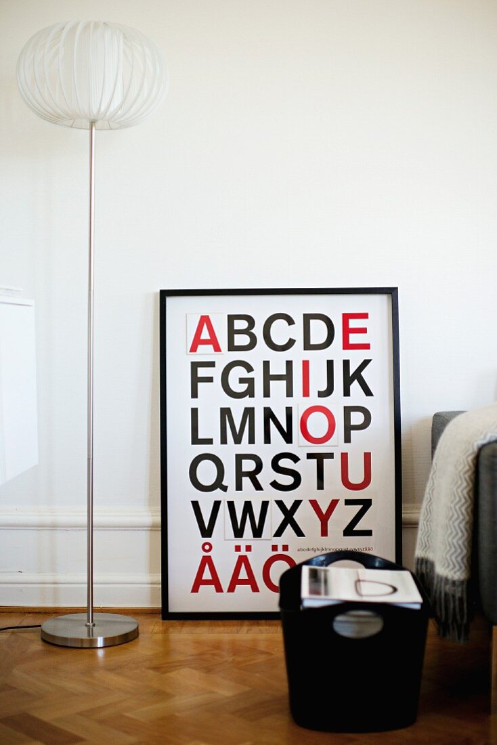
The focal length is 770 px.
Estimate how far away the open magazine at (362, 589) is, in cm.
179.1
